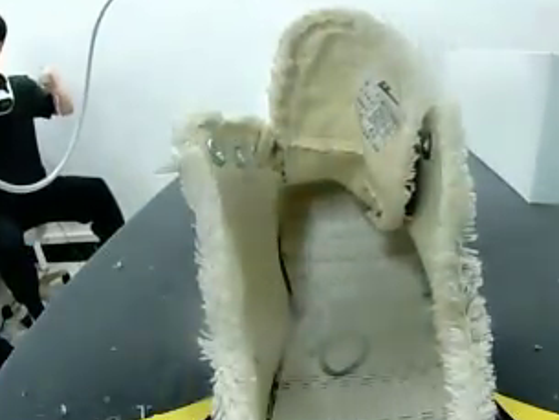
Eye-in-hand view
How far does the camera sit from the surface at (142, 94)? Measure in m. 1.58 metres
How far does the camera sit from the surface at (453, 131)? Measure in m. 0.11 metres
How far does the camera sit from the surface at (167, 21)? Measure in m. 1.44 metres
